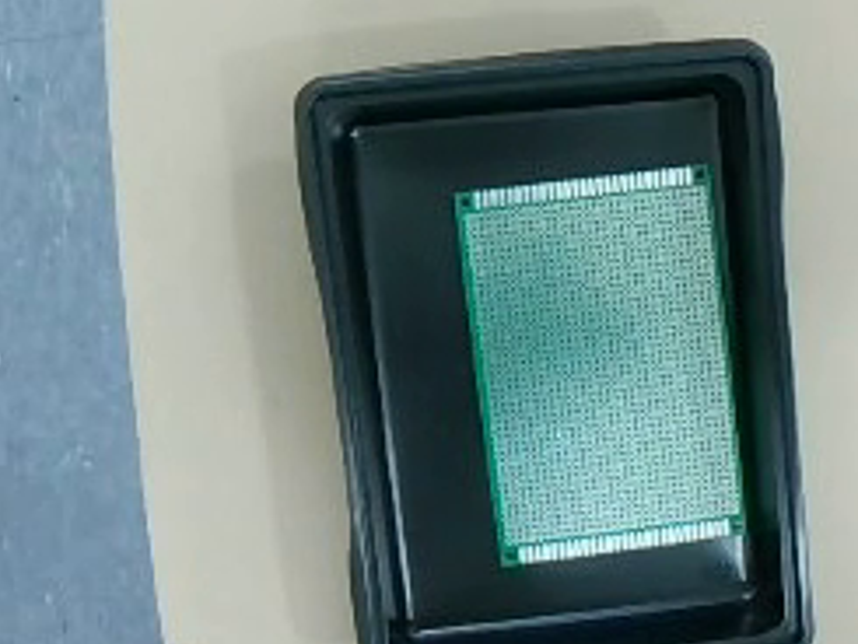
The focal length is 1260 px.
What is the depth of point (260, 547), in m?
0.39
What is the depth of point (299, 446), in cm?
39.2
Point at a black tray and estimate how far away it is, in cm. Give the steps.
Location: (418, 148)
Edge pixels: (338, 394), (790, 345)
Apparent span = sqrt((790 - 338)**2 + (394 - 345)**2) = 455 px
Actual span ~ 13.4 cm
Distance = focal length * actual span / apparent span = 1260 * 13.4 / 455 = 37.1 cm
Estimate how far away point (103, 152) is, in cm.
124.1
